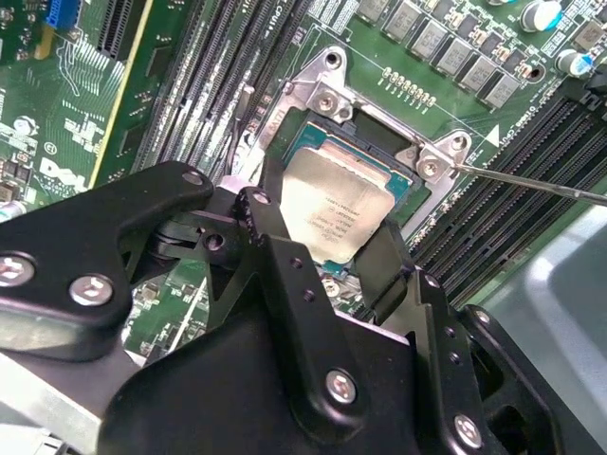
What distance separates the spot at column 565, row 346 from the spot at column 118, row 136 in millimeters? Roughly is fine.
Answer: 173 mm
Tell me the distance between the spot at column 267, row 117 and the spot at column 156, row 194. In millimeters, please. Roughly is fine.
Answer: 63 mm
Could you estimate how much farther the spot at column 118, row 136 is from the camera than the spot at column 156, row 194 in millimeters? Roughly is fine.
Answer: 29 mm
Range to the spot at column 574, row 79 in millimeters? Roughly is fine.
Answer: 124 mm
